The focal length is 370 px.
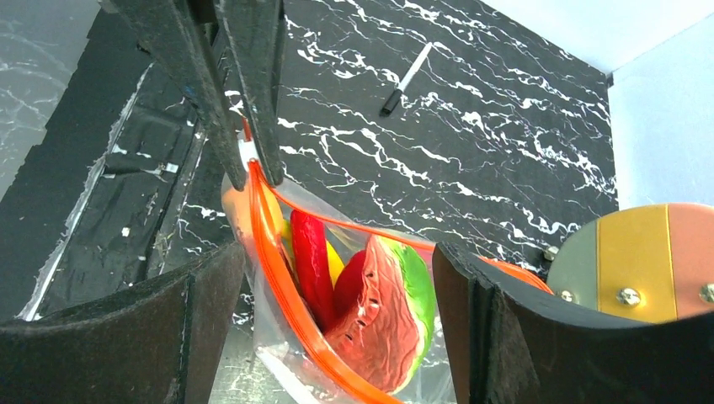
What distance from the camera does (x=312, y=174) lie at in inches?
16.90

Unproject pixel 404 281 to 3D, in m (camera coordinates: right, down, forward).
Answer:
(0.027, 0.044, 0.210)

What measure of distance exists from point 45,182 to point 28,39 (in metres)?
0.144

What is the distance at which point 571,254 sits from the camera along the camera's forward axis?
48.9 cm

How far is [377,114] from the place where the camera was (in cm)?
49.1

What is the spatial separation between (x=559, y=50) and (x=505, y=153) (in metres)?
0.318

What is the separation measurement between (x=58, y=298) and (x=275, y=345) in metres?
0.241

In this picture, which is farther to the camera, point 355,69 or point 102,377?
point 355,69

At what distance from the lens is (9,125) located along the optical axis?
1.049ft

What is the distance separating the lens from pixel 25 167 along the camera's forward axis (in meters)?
0.316

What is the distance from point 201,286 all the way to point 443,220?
1.364 feet

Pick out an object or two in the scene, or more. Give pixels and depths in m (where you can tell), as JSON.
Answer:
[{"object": "yellow banana", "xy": [335, 263]}, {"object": "green rind", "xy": [418, 282], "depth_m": 0.211}, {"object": "red chili", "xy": [310, 247]}]

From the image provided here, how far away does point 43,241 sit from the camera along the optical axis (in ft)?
1.010

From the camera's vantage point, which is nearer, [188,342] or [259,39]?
[188,342]

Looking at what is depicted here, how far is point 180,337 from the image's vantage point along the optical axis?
94 millimetres

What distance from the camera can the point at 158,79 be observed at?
0.384 metres

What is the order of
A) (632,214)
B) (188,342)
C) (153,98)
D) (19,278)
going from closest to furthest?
(188,342)
(19,278)
(153,98)
(632,214)

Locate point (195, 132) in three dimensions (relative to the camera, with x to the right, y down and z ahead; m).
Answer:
(-0.173, -0.078, 0.388)
